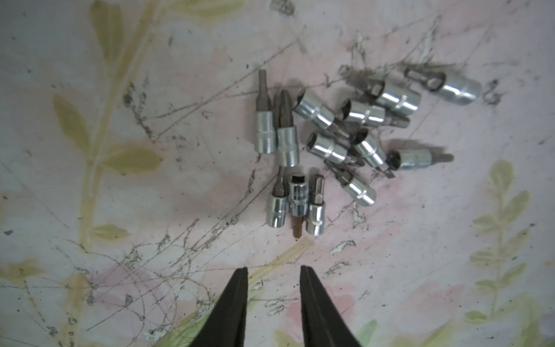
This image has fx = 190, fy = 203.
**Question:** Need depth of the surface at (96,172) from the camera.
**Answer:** Roughly 0.100 metres from the viewpoint.

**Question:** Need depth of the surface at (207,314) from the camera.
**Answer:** Roughly 0.148 metres from the viewpoint.

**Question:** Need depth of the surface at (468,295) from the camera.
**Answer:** Roughly 0.158 metres from the viewpoint.

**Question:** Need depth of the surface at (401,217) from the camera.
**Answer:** Roughly 0.124 metres from the viewpoint.

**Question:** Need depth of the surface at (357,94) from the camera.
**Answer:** Roughly 0.093 metres from the viewpoint.

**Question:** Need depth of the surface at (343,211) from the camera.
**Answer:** Roughly 0.119 metres from the viewpoint.

